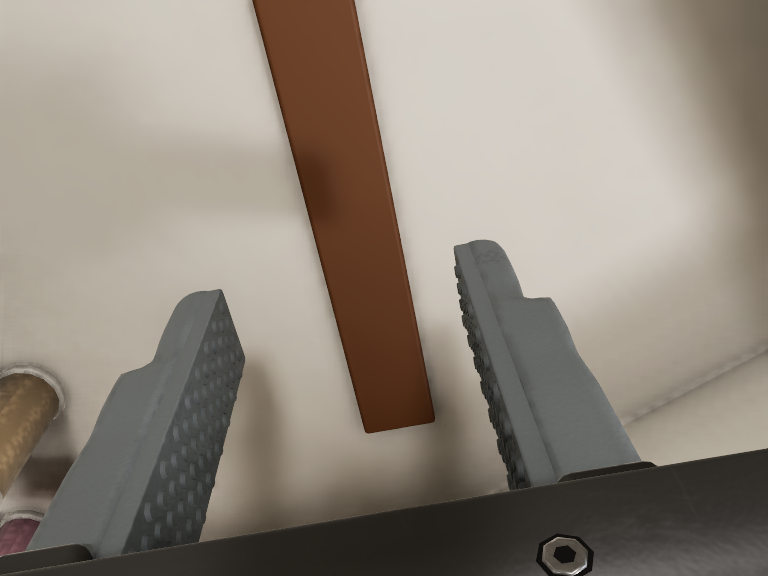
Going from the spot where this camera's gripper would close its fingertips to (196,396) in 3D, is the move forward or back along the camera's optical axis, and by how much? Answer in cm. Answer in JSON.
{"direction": "back", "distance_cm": 3.3}

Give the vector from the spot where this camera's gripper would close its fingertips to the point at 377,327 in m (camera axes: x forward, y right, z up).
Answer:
(0.066, 0.007, -0.009)

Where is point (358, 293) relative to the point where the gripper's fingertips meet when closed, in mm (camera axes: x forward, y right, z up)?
(59, 1, 2)

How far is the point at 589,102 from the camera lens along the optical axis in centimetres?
19.0

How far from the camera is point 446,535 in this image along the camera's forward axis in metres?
0.061

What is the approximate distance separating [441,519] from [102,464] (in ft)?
0.198

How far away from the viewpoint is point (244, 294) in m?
0.215

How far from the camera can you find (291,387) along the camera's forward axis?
233 mm

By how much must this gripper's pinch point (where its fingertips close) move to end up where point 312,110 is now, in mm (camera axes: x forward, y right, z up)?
(32, -11, 53)

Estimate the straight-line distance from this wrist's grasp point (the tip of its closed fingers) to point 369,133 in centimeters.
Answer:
5.9

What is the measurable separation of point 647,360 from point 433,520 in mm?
192

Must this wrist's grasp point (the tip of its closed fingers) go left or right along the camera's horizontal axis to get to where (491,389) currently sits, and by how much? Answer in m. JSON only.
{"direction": "right", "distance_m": 0.026}

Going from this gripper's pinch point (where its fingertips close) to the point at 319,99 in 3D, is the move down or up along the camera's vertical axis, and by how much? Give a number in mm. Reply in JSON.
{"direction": "up", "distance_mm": 56}

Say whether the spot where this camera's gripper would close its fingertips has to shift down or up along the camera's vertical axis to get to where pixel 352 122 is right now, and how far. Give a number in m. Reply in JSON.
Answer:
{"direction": "up", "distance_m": 0.050}

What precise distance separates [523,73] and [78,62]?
0.122 meters

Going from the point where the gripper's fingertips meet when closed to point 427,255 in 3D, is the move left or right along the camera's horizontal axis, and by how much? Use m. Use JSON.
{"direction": "right", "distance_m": 0.023}

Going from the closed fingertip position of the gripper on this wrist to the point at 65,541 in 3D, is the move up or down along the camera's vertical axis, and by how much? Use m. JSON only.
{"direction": "down", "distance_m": 0.030}

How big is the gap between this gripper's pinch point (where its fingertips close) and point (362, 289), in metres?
0.059

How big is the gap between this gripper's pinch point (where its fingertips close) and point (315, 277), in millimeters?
62

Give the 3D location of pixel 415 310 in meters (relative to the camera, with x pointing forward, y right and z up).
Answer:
(0.220, 0.010, -0.007)
